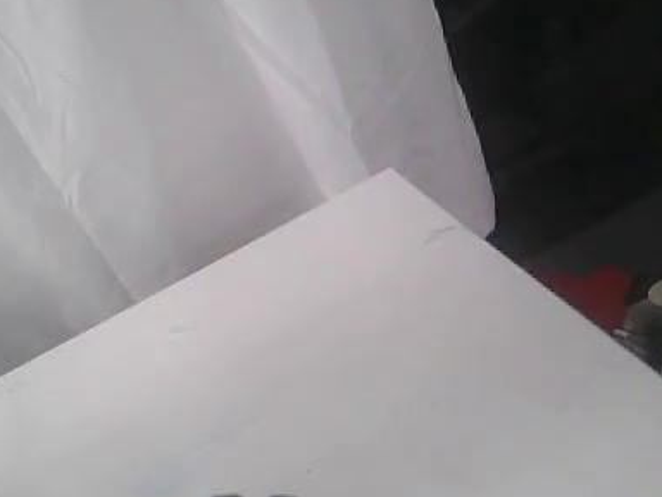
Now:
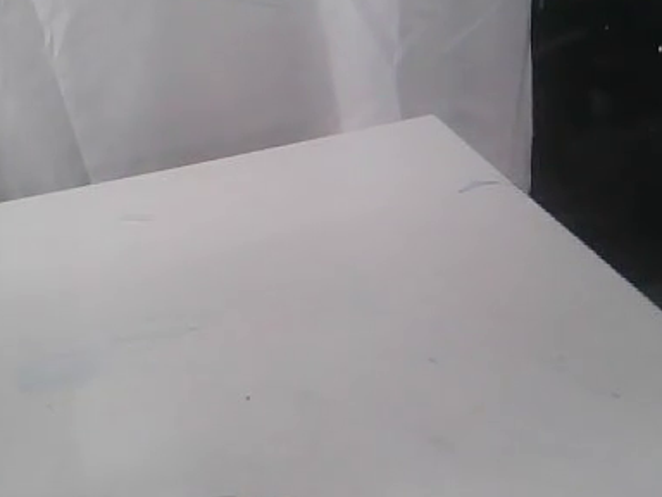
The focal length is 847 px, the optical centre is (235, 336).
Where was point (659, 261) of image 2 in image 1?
[640, 168]
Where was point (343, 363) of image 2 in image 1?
[372, 421]
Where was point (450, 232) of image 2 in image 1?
[428, 280]
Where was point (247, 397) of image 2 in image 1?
[309, 469]
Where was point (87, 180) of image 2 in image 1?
[128, 297]
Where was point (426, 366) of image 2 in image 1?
[433, 410]
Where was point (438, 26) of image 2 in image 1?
[375, 91]
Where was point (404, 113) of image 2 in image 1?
[367, 165]
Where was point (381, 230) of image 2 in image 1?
[374, 291]
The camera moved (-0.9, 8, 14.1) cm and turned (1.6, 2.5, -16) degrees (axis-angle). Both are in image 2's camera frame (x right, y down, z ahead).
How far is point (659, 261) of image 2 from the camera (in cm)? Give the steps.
In image 1: (640, 168)
Lens distortion: small
Without the rotation = (640, 168) rotated by (-1.6, -2.5, 16) degrees = (621, 305)
Disparity in y = 305 - 261 = 44 px
Pixels from centre = 305 - 336 = -31 px
Depth = (focal length × move down - pixels from centre × move ahead) / disparity = (847 × 8 - (-31) × 14.1) / 44 = (6776 - (-437.1)) / 44 = 7213.1 / 44 = 163.9 cm
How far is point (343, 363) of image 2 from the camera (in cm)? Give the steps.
In image 1: (372, 421)
Lens distortion: small
Without the rotation = (372, 421) rotated by (-1.6, -2.5, 16) degrees = (303, 473)
Disparity in y = 473 - 363 = 110 px
Pixels from centre = 473 - 336 = 137 px
Depth = (focal length × move down - pixels from centre × move ahead) / disparity = (847 × 8 - 137 × 14.1) / 110 = (6776 - 1931.7) / 110 = 4844.3 / 110 = 44.0 cm
